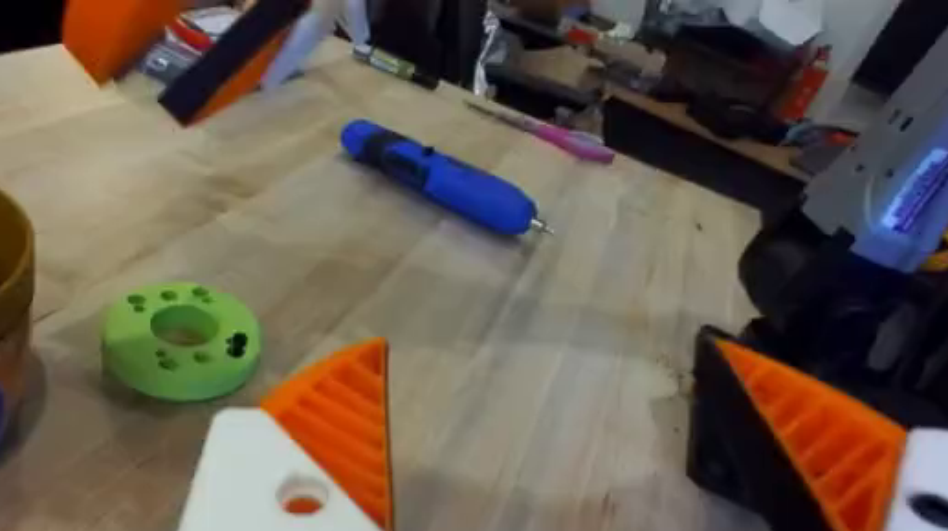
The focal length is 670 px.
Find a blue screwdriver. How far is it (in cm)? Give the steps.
Location: (485, 198)
Opposite edges: (342, 136), (548, 227)
Size in the image = sqrt((548 - 342)^2 + (227 - 136)^2) = 225 px
Physical size ≈ 22.2 cm
Depth = focal length * physical size / size in the image = 670 * 22.2 / 225 = 66.1 cm
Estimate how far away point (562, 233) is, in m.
0.667
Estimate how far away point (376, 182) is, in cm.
65.0
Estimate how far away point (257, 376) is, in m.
0.397
